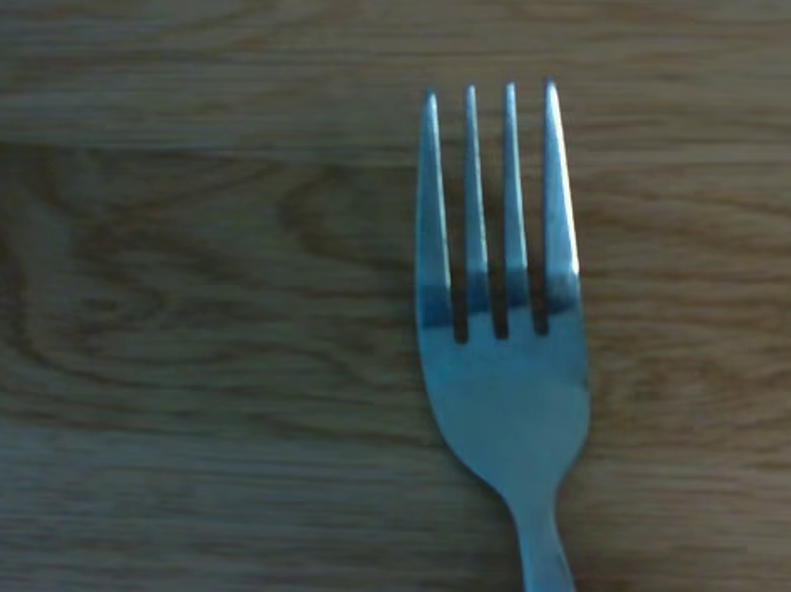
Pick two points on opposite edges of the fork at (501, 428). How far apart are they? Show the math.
Actual size ≈ 2.4 cm
Edges: (443, 435), (588, 420)
Apparent size = √((588 − 443)² + (435 − 420)²) = 146 px
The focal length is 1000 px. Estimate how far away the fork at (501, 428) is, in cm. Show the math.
Distance from the camera = focal length × actual size / apparent size = 1000 × 2.4 / 146 = 16.4 cm
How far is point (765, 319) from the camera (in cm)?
17.3
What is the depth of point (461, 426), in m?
0.163
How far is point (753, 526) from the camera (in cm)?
16.2
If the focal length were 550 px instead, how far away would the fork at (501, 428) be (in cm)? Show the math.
Distance from the camera = focal length × actual size / apparent size = 550 × 2.4 / 146 = 9.0 cm
